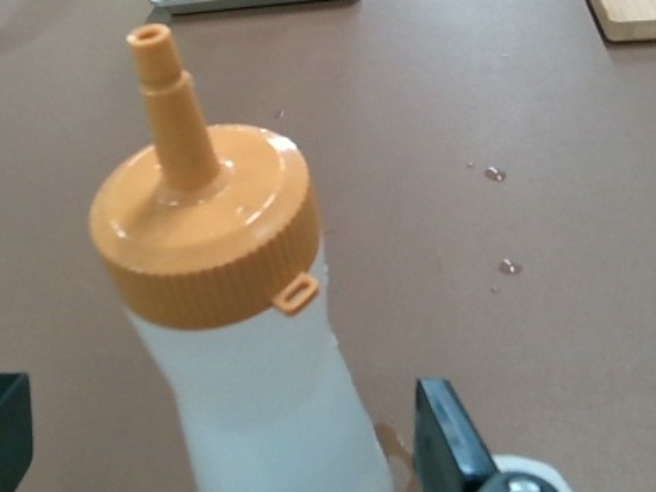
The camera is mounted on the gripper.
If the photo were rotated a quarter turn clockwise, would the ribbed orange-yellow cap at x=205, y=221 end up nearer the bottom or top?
top
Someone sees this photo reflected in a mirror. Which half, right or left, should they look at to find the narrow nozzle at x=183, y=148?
right
